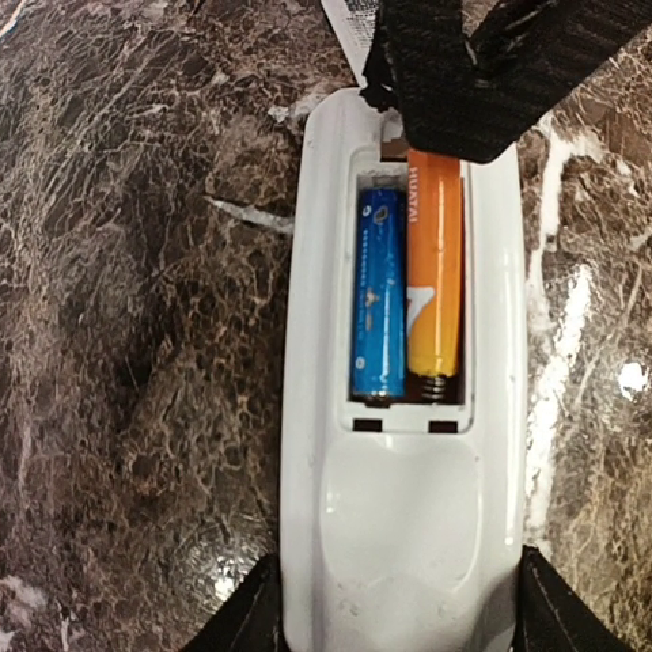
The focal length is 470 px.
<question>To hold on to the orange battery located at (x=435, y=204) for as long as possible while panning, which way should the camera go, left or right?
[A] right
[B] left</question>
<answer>[A] right</answer>
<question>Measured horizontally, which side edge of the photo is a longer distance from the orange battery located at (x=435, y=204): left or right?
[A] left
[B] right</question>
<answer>[A] left</answer>
